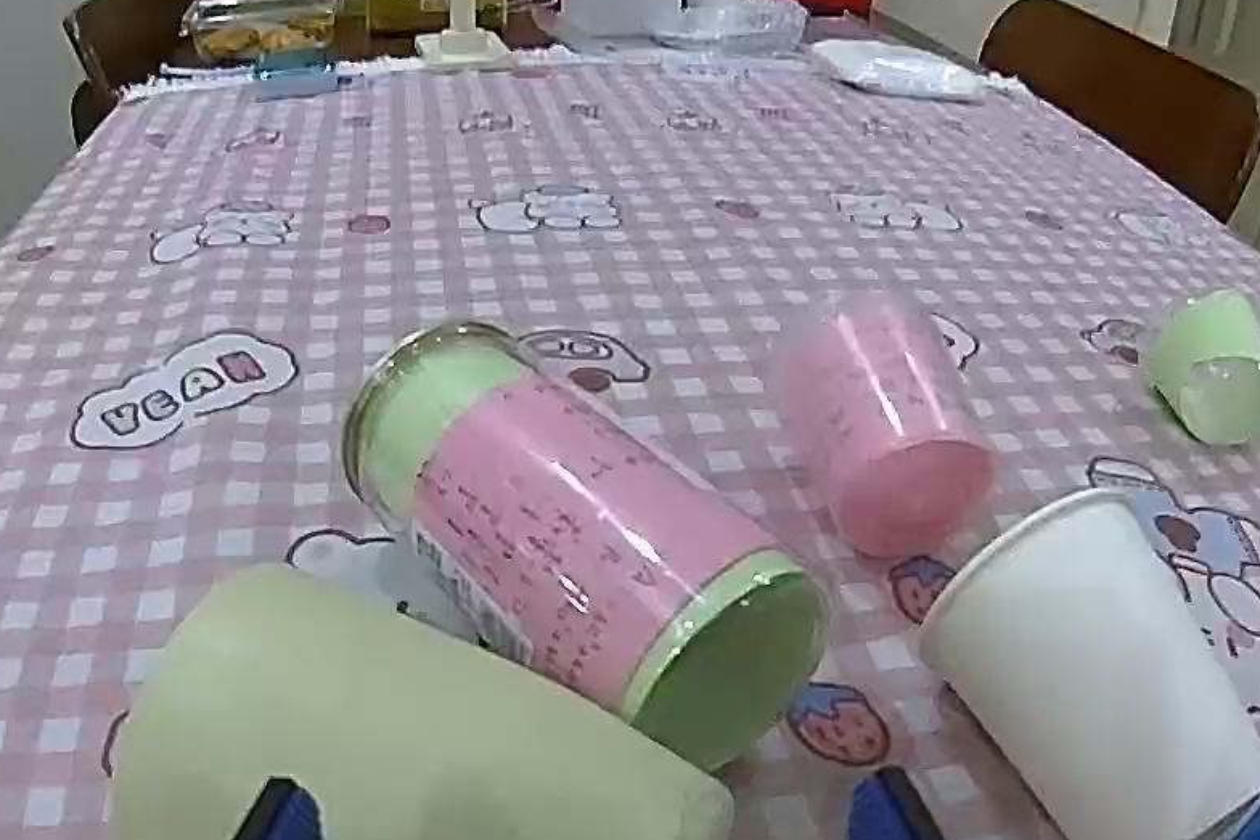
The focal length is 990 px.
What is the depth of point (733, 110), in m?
0.678
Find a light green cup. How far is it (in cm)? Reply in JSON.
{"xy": [1209, 365], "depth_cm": 35.4}
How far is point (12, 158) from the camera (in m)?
1.180
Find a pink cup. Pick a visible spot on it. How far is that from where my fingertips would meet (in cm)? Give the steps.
Where the fingertips would meet: at (579, 798), depth ≈ 13.1 cm
Pink cup: at (870, 387), depth ≈ 29.4 cm
Ahead = object depth − fingertip depth = 29.4 − 13.1 = 16.3 cm
Right of the fingertips ≈ 8.9 cm
Down from the fingertips ≈ -8.2 cm
Distance = √(ahead² + right² + down²) = √(16.3² + 8.9² + (-8.2)²) = 20.3 cm
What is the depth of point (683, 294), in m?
0.443
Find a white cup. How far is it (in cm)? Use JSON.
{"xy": [1066, 641], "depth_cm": 21.0}
